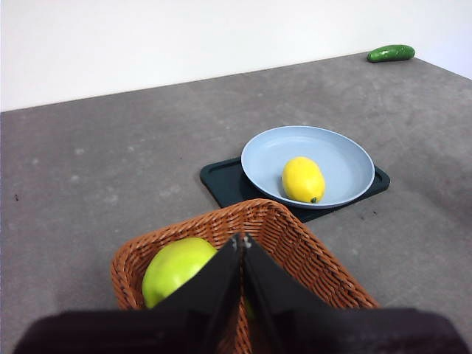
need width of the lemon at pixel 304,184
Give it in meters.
0.058

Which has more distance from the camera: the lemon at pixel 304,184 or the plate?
plate

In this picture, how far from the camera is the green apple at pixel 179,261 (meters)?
0.294

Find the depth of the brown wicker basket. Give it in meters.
0.363

